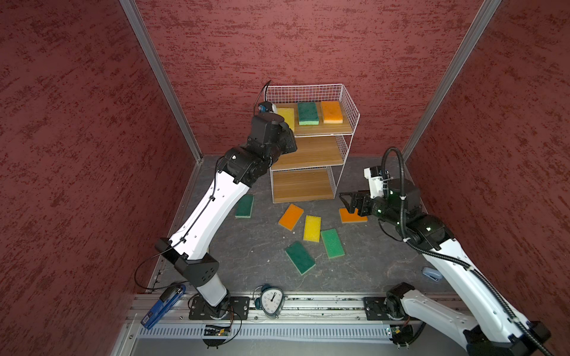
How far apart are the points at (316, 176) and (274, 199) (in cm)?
26.2
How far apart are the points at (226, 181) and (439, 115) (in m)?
1.017
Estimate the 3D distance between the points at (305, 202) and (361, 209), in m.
0.452
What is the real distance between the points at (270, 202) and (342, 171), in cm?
37.2
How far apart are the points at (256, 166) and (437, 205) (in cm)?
95.5
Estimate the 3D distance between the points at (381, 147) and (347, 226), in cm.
52.8
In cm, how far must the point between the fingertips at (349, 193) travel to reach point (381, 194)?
10.5
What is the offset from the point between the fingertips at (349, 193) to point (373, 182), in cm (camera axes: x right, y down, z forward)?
4.5, -3.8, -8.8
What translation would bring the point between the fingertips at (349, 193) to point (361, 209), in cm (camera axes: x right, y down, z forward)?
0.6, 3.7, -10.3
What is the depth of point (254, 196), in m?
1.063
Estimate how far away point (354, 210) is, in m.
0.635
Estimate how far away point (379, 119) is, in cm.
107.1
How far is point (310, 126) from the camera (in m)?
0.754
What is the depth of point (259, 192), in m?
1.084
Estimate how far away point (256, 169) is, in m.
0.450
